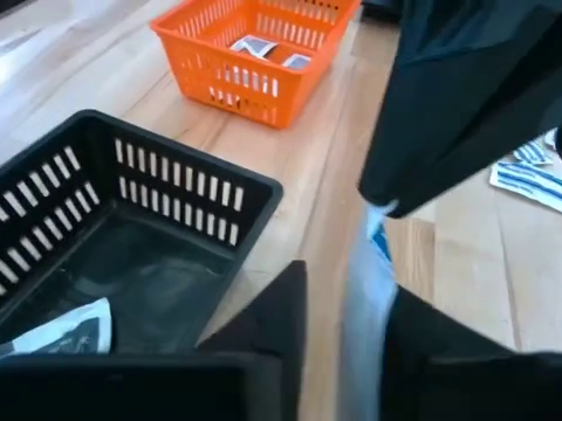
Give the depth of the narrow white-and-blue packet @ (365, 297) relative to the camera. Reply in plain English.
8.4 centimetres.
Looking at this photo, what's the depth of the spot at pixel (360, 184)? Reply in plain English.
About 8.6 centimetres.
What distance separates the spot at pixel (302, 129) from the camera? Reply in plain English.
29.7 centimetres or so.
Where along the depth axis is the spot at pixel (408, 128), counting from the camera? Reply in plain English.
Roughly 8.1 centimetres from the viewpoint.
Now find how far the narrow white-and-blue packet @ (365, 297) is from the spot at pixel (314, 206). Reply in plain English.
The distance is about 16.2 centimetres.
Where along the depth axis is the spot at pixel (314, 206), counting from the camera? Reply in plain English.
The camera is 24.5 centimetres from the spot at pixel (314, 206).
